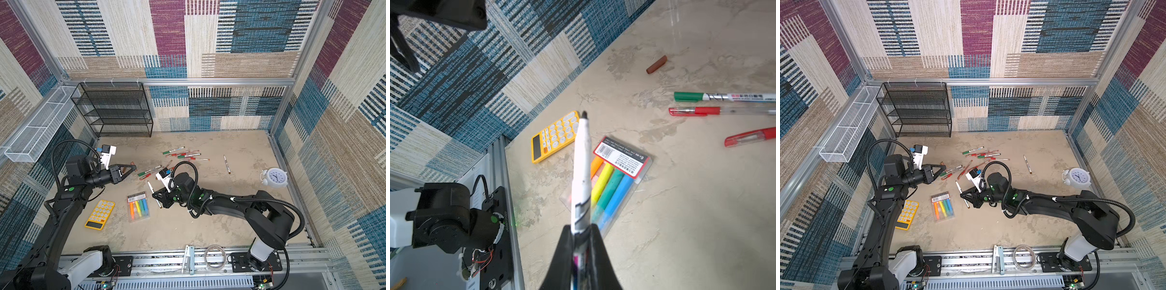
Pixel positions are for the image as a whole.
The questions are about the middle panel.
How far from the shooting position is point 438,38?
14.95 inches

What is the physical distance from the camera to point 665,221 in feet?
0.678

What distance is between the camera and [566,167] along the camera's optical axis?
336mm

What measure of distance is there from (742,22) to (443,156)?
81.2cm

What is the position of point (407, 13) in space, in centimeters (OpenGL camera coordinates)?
(-10.2, 7.2, -9.2)

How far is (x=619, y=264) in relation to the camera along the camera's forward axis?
209 millimetres

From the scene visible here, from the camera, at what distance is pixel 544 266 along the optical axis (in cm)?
25.7

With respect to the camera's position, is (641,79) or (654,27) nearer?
(641,79)

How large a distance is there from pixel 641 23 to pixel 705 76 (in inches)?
11.25

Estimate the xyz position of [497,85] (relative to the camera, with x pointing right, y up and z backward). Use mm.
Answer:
(-260, 168, -486)

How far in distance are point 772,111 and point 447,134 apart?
0.715 metres

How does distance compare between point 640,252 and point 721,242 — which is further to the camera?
point 640,252

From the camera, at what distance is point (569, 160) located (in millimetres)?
342

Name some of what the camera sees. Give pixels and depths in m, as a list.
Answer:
- white marker (583,155): 0.089 m

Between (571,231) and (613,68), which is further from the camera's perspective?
(613,68)

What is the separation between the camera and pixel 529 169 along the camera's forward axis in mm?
397

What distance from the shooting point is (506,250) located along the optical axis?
11.74 inches

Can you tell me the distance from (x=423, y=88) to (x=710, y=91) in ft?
2.102
